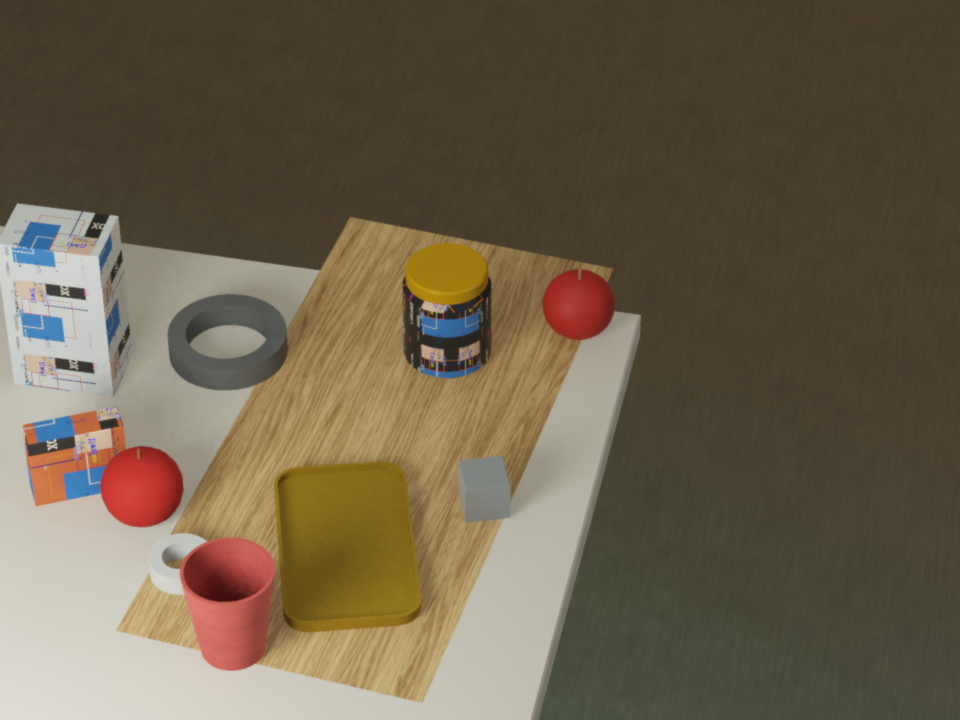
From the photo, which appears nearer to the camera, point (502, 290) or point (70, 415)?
point (70, 415)

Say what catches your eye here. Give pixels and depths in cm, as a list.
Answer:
- cube (484, 489): 237.6 cm
- jar (447, 311): 248.4 cm

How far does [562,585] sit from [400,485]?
0.183m

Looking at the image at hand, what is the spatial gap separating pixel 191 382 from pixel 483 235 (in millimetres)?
1347

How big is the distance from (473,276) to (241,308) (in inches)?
9.28

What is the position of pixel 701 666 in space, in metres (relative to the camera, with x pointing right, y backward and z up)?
(0.257, -3.228, -0.355)

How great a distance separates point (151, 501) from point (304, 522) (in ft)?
0.442

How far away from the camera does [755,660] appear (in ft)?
10.616

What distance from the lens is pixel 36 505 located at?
241.1cm

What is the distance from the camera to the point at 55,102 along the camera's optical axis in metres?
4.076

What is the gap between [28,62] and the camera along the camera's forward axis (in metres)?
4.154

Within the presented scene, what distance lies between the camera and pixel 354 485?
243.0 cm

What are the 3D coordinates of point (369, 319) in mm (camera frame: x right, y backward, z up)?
(-103, -2606, 38)

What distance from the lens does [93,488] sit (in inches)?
95.19

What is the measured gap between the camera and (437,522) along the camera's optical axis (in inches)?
94.45

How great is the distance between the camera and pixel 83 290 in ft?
8.017

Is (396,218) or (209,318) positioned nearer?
(209,318)

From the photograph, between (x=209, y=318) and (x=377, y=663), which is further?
(x=209, y=318)
